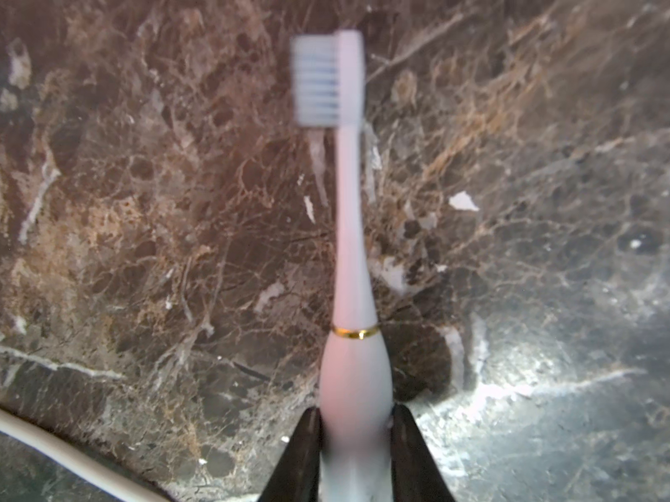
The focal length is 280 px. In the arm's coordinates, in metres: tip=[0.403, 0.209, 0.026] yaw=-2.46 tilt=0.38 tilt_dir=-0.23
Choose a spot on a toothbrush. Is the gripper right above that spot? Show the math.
Toothbrush: at (327, 56)
Where the gripper would land: (354, 418)
Gap right in the picture ~ -0.010 m
Gap up in the picture ~ 0.107 m
Picture right, in the arm's axes = (cos(yaw), sin(yaw)) = (cos(-2.46), sin(-2.46)) = (-0.777, -0.630)
Picture up, in the arm's axes = (-sin(yaw), cos(yaw)) = (0.630, -0.777)
Move = gap right * picture right + gap up * picture up = -0.010 * (-0.777, -0.630) + 0.107 * (0.630, -0.777) = (0.075, -0.077) m
Goal = tip + move = (0.403, 0.209) + (0.075, -0.077) = (0.478, 0.132) m
Length of the move = sqrt(0.075**2 + (-0.077)**2) = 0.107 m
Lined up (within 0.02 m)? 0.107 >= 0.02, so no
